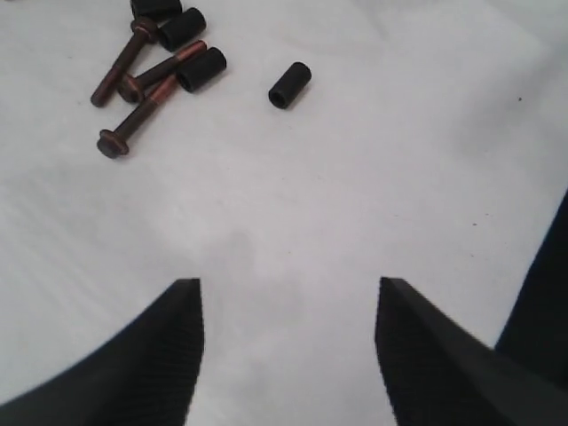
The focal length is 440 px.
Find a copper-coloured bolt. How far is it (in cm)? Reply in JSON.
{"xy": [145, 28], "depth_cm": 30.4}
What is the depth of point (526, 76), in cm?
36.8
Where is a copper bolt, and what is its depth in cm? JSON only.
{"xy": [111, 144], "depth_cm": 26.1}
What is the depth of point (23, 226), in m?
0.25
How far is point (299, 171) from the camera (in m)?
0.29
